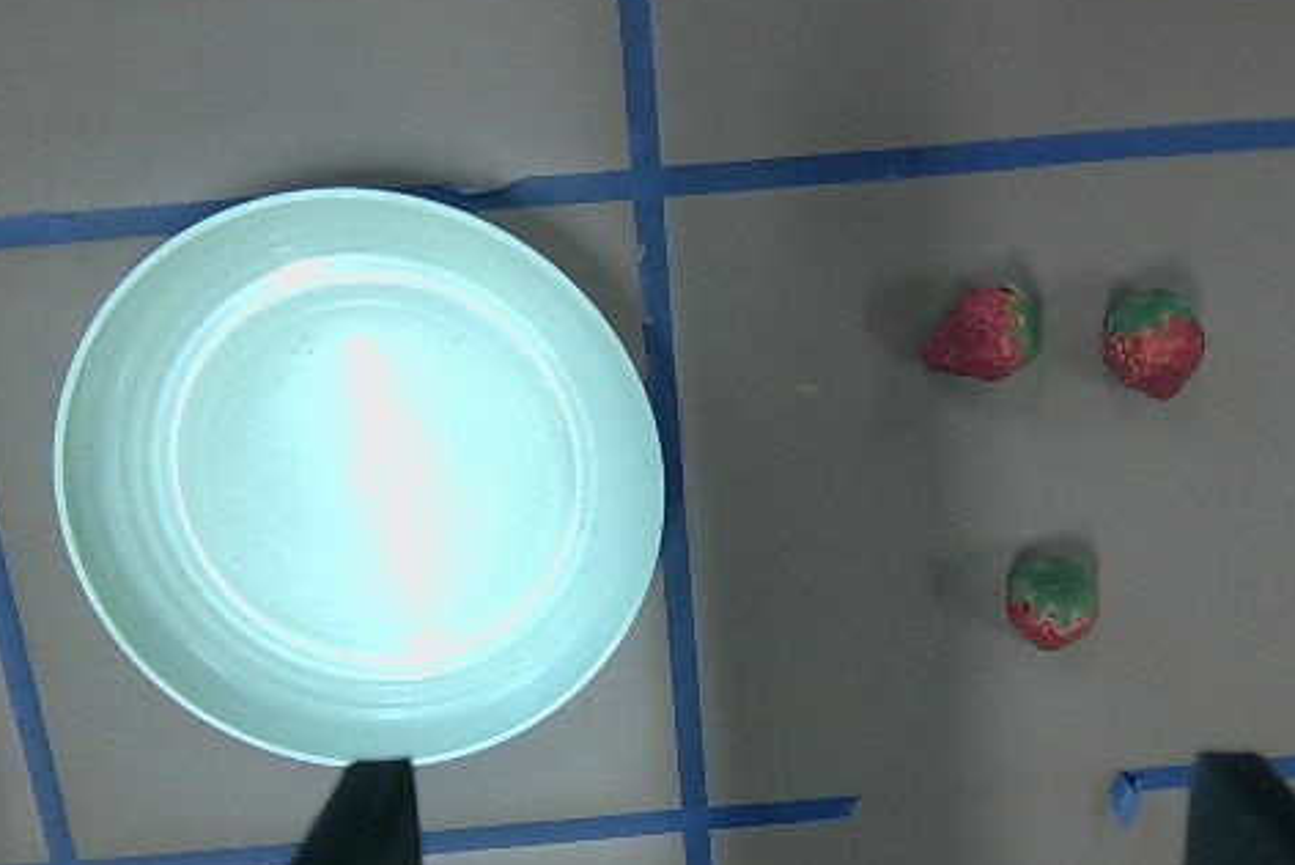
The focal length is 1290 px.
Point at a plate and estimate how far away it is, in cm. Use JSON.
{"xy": [358, 473], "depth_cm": 43.7}
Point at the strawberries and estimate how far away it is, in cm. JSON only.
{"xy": [1054, 600], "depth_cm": 44.0}
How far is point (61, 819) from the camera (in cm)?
47.7
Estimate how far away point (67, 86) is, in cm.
40.4
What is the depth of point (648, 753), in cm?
47.9
